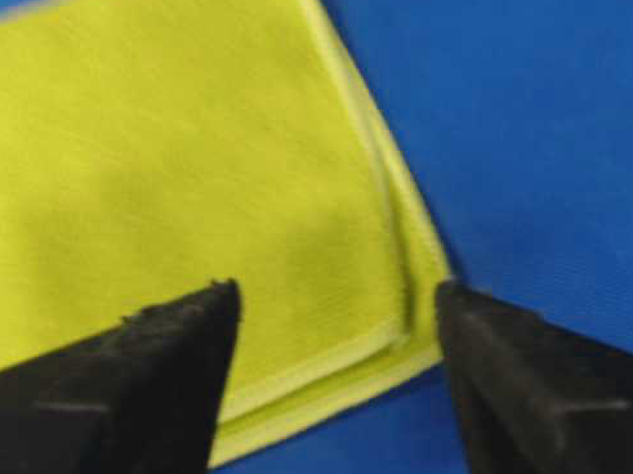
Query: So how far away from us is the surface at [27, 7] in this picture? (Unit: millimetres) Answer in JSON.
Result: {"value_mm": 294}
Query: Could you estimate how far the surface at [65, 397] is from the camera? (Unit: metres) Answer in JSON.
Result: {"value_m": 0.090}
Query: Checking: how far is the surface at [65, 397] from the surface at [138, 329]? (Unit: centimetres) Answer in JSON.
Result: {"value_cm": 2.8}
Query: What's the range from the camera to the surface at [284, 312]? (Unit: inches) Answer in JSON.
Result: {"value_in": 9.6}
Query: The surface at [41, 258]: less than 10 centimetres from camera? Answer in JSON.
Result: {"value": false}
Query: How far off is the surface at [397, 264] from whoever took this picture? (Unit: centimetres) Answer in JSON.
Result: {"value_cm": 24.6}
